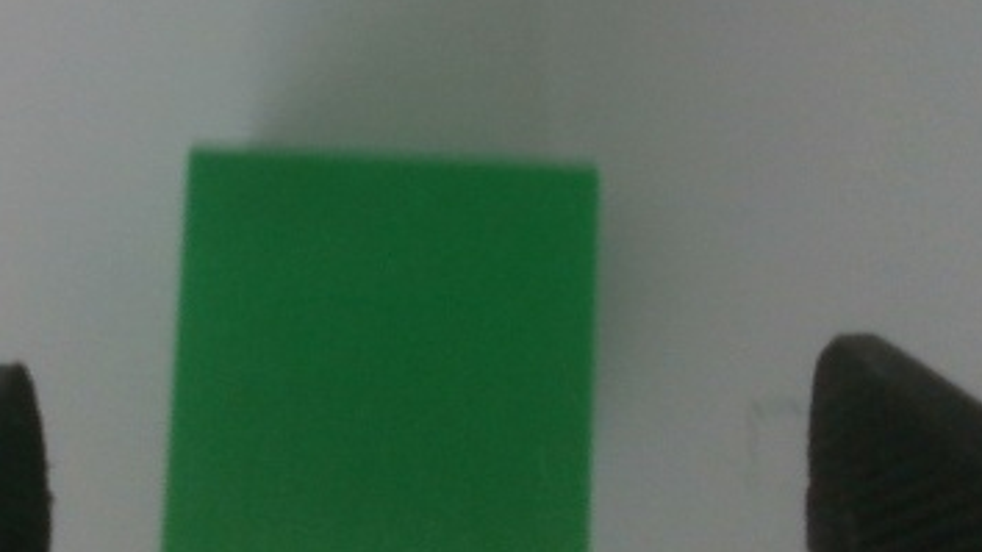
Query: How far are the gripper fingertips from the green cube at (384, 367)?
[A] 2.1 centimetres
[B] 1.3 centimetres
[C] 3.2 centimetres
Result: [C]
